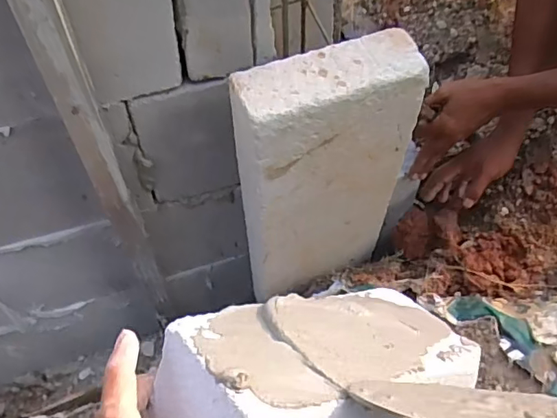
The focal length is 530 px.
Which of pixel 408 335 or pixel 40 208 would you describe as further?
pixel 40 208

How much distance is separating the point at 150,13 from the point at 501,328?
21.19 inches

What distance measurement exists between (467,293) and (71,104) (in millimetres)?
558

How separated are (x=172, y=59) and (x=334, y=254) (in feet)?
1.35

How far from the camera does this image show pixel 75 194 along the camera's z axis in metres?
0.64

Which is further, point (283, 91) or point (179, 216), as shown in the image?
point (179, 216)

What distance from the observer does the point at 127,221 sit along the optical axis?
2.139 feet

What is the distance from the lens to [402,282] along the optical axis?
771mm

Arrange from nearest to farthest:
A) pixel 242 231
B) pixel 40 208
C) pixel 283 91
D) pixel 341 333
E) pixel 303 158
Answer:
pixel 341 333, pixel 283 91, pixel 303 158, pixel 40 208, pixel 242 231

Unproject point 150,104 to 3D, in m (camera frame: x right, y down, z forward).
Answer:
(-0.134, -0.110, 0.565)

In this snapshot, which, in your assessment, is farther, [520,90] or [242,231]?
[242,231]

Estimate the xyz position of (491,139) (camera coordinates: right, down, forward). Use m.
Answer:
(0.324, -0.105, 0.789)

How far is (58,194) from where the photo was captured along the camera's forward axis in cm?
63.1

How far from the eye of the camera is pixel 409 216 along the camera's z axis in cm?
82.4

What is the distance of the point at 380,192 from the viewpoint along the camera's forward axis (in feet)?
2.39

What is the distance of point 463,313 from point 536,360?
0.10m

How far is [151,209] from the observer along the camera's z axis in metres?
0.71

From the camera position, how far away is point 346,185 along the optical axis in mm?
672

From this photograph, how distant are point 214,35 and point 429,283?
443 millimetres

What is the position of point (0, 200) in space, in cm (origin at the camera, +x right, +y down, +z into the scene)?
(-30.6, -0.9, 60.1)

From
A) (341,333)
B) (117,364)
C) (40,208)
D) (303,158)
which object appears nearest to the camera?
(117,364)

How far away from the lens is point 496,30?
99.0 centimetres

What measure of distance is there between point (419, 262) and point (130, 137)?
0.48 meters
